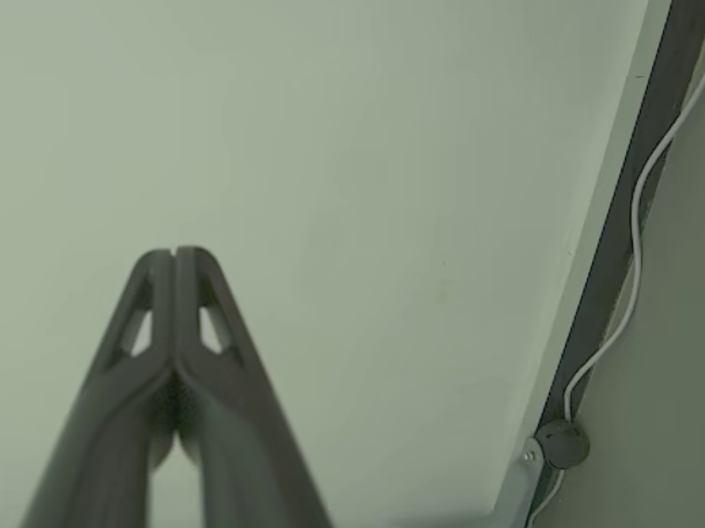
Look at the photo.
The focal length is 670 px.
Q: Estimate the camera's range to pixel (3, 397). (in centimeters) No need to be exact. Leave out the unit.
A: 71
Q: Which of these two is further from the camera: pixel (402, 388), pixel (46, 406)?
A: pixel (402, 388)
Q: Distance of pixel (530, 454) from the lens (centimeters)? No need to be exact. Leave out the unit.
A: 92
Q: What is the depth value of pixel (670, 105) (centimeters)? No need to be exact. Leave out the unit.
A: 71
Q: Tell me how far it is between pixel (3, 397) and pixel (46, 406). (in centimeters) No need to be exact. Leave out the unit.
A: 5
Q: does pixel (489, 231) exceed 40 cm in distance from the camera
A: Yes
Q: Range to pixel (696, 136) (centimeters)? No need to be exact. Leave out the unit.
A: 71
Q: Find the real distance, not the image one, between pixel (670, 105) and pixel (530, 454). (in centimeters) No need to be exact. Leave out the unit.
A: 44
